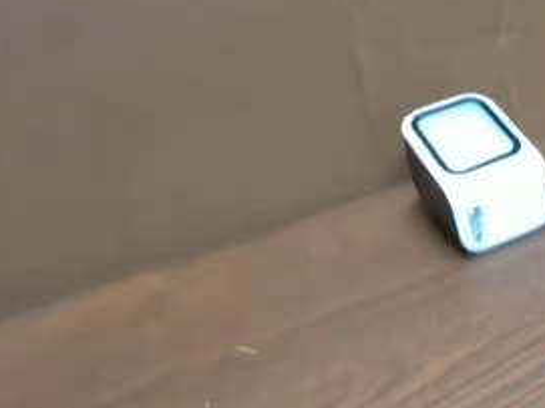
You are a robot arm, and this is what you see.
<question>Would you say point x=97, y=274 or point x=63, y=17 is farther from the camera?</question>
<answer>point x=97, y=274</answer>
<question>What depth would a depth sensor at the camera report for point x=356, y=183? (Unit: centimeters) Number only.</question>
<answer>66.5</answer>
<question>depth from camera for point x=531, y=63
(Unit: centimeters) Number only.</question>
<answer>63.0</answer>
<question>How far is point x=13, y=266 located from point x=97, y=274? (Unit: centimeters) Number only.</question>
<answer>7.2</answer>
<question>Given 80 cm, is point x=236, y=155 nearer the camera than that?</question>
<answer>yes</answer>
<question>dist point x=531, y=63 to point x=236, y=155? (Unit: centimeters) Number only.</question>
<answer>30.9</answer>
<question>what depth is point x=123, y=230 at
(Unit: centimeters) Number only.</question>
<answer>66.2</answer>
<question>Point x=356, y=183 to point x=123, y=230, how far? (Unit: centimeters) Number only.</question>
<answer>22.8</answer>
